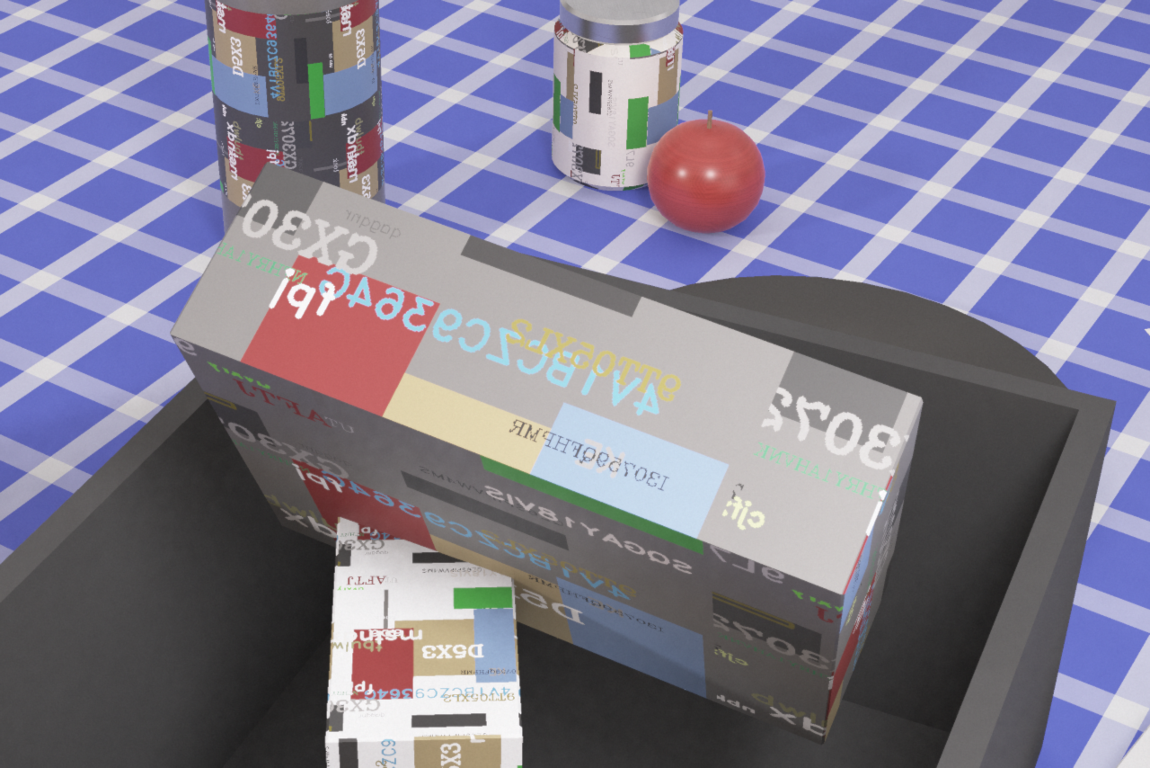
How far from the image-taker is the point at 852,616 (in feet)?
1.945

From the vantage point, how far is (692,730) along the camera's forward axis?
2.689ft

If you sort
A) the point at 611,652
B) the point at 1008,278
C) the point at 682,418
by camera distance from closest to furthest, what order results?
the point at 682,418, the point at 611,652, the point at 1008,278

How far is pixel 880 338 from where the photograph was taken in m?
1.044

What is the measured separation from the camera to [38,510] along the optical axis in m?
0.929

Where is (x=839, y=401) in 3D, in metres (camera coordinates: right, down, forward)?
(0.072, 0.005, 0.560)

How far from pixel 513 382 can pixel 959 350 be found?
50.8cm

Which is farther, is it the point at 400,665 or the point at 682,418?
the point at 400,665

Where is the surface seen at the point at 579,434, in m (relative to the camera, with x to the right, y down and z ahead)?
(0.001, 0.014, 0.562)

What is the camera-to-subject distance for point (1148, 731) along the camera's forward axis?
0.771m

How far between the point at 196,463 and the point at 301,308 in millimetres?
150

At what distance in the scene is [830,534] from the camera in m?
0.545

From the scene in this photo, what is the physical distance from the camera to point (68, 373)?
3.339 feet

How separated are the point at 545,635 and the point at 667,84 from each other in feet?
1.313

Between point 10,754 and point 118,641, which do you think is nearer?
point 10,754

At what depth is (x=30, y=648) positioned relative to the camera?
64.5 centimetres

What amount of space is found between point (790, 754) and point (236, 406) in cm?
30.2
